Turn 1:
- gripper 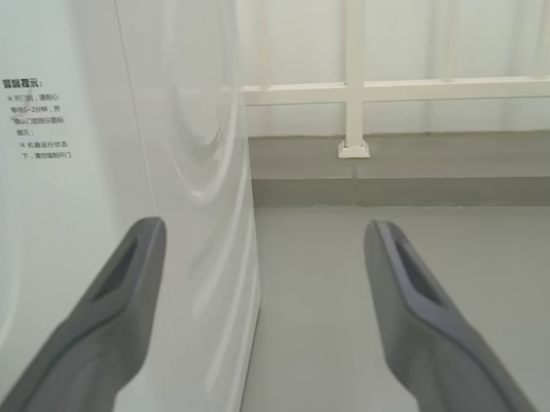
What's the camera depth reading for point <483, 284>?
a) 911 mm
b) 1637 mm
a) 911 mm
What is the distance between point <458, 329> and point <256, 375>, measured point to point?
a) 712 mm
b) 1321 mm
a) 712 mm
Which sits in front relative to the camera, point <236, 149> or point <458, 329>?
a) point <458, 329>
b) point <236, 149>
a) point <458, 329>
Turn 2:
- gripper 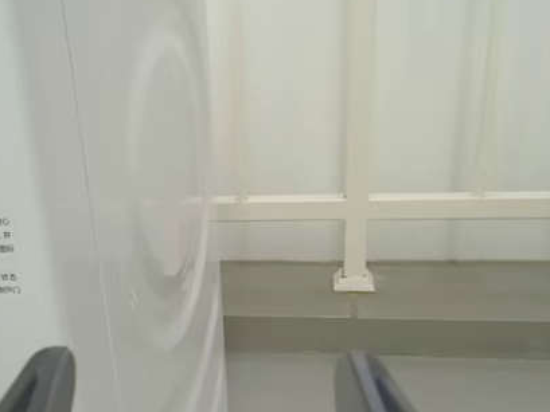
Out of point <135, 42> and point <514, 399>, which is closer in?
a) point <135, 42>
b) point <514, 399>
a) point <135, 42>
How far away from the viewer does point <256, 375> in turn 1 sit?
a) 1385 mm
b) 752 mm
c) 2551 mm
b) 752 mm
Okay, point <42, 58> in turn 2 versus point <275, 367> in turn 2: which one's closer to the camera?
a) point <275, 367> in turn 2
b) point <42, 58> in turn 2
b) point <42, 58> in turn 2
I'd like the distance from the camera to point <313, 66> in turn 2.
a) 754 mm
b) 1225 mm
b) 1225 mm
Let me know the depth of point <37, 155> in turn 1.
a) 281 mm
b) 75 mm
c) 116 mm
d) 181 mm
a) 281 mm
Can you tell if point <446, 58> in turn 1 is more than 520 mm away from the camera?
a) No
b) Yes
b) Yes
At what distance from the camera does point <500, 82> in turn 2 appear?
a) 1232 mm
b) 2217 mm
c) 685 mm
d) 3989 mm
a) 1232 mm
